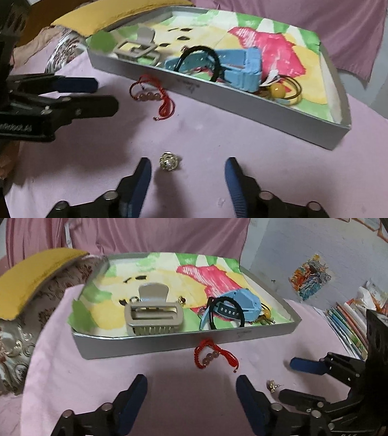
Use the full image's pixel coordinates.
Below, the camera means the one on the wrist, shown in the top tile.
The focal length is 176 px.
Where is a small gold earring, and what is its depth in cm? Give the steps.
Pixel: (168, 161)
Edge pixels: (159, 160), (179, 163)
Apparent size = sqrt((179 - 159)^2 + (163 - 160)^2) = 20 px
Physical size: about 1.6 cm
Depth = focal length * physical size / apparent size = 176 * 1.6 / 20 = 14.1 cm
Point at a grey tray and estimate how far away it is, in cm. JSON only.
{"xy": [270, 107], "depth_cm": 13.4}
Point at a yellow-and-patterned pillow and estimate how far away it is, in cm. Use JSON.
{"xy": [128, 8], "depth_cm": 54.5}
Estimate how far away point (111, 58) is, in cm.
19.0
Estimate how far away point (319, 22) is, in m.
0.76
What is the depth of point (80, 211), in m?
0.06
